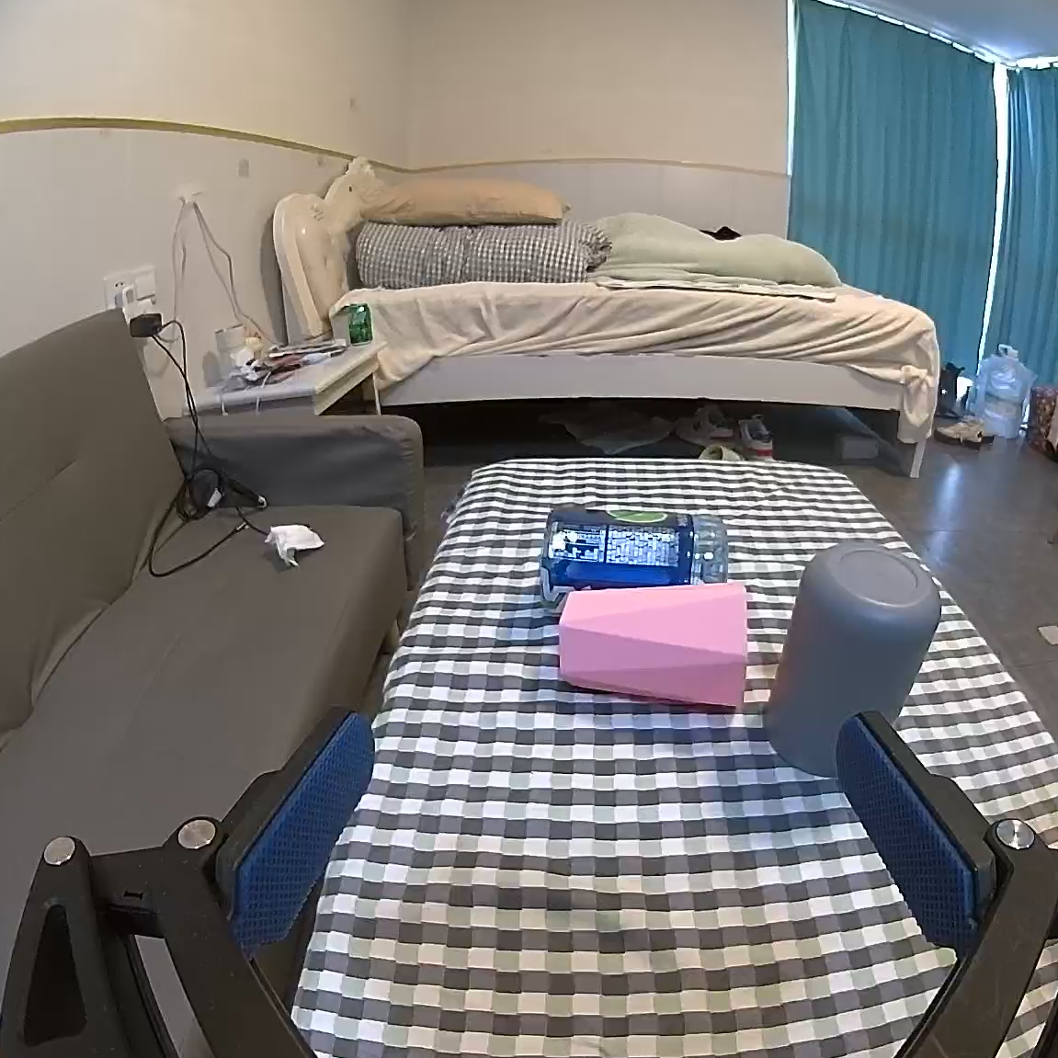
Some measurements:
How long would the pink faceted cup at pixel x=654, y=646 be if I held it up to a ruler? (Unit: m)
0.095 metres.
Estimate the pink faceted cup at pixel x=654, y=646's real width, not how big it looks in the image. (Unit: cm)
5.9 centimetres.
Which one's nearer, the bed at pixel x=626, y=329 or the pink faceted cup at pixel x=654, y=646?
The pink faceted cup.
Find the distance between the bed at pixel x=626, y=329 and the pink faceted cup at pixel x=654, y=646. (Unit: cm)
148.1 centimetres.
